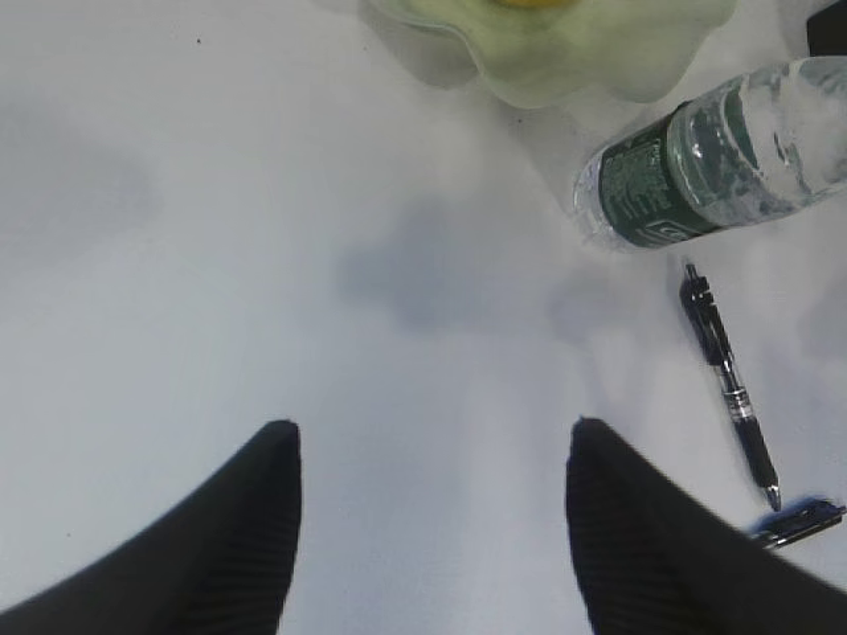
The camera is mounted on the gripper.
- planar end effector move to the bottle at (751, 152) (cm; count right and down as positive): (12.1, -3.4)
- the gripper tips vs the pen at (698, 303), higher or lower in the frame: lower
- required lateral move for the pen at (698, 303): right
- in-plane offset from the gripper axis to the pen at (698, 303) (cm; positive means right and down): (14.9, 6.2)
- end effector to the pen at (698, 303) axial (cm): 23.9
